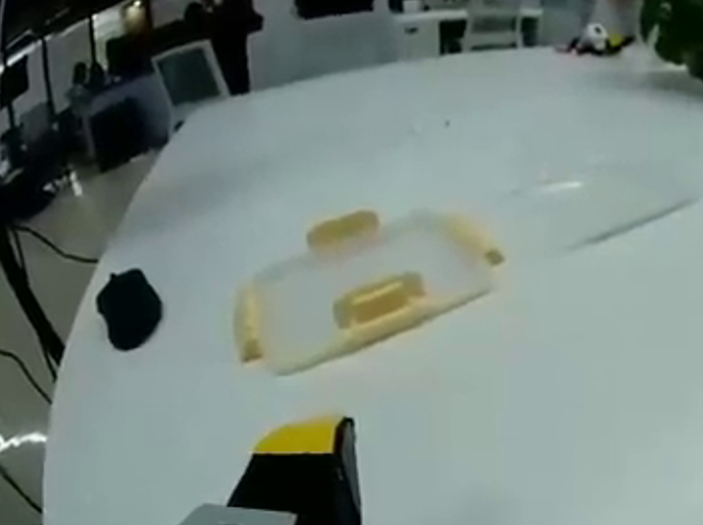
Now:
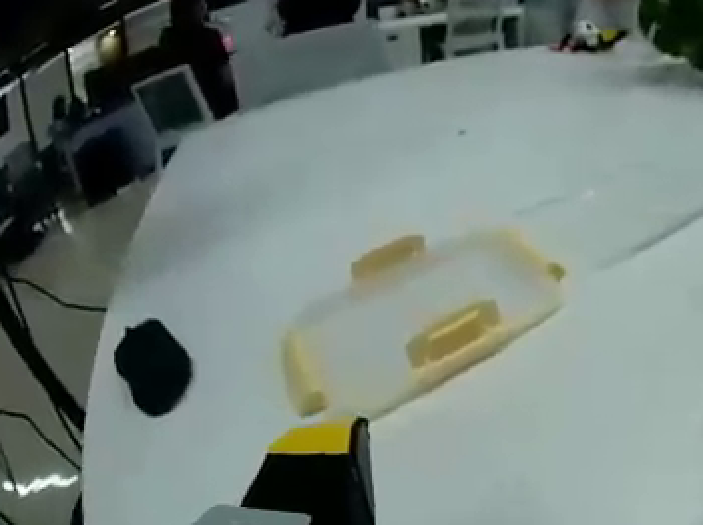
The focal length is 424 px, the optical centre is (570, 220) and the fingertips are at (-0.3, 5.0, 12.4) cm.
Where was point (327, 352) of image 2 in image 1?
[271, 306]
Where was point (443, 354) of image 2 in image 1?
[369, 319]
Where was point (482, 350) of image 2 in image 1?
[411, 319]
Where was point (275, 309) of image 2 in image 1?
[241, 268]
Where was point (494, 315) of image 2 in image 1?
[419, 288]
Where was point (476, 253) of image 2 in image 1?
[424, 234]
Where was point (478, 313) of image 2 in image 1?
[402, 284]
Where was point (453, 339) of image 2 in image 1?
[377, 305]
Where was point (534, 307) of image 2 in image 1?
[464, 286]
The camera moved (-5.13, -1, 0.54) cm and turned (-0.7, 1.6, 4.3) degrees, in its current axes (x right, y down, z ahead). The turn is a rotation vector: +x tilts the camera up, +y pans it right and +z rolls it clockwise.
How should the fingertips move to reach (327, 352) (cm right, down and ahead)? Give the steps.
In image 1: (271, 306)
Lens distortion: too large to triangulate
Depth by eye ≈ 23.2 cm
Right of the camera ≈ -15.7 cm
Down from the camera ≈ 8.5 cm
Offset = (right, down, depth) - fingertips = (-15.7, 8.5, 23.2) - (-0.3, 5.0, 12.4) = (-15.4, 3.5, 10.8) cm
Between the fingers? no
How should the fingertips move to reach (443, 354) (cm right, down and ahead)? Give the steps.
In image 1: (369, 319)
Lens distortion: too large to triangulate
Depth by eye ≈ 21.9 cm
Right of the camera ≈ -7.0 cm
Down from the camera ≈ 7.5 cm
Offset = (right, down, depth) - fingertips = (-7.0, 7.5, 21.9) - (-0.3, 5.0, 12.4) = (-6.7, 2.5, 9.5) cm
Between the fingers? no
